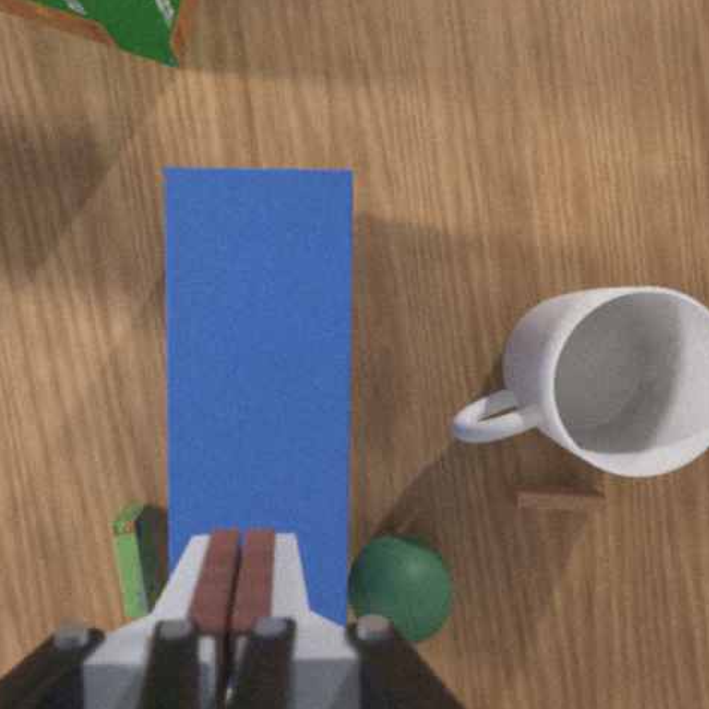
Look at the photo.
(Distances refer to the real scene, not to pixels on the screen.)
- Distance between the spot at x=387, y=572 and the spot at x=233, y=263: 0.18 m
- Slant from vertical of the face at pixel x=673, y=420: 2°
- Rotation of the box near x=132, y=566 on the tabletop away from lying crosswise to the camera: 83°
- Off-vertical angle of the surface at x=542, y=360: 0°
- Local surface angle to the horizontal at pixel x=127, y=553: 0°
